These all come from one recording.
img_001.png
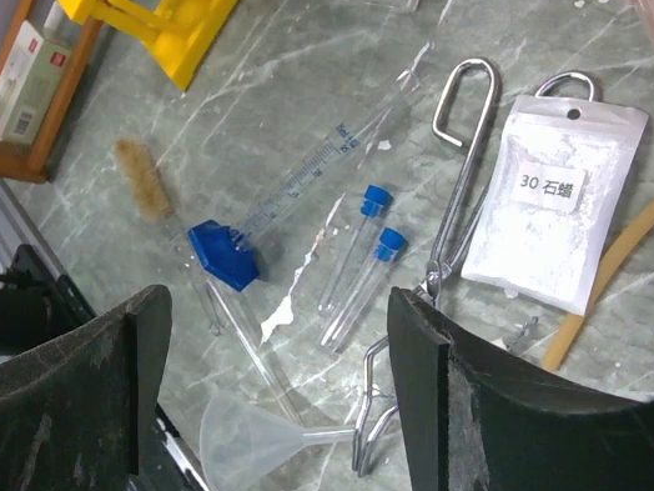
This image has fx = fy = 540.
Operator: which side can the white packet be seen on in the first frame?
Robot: right
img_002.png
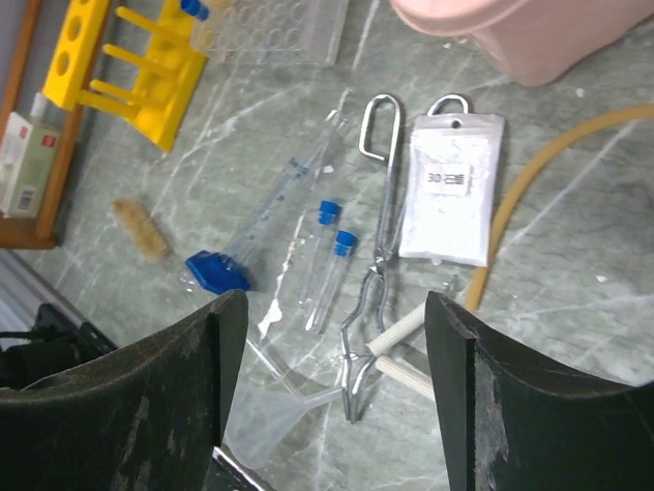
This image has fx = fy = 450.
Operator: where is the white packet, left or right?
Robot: right
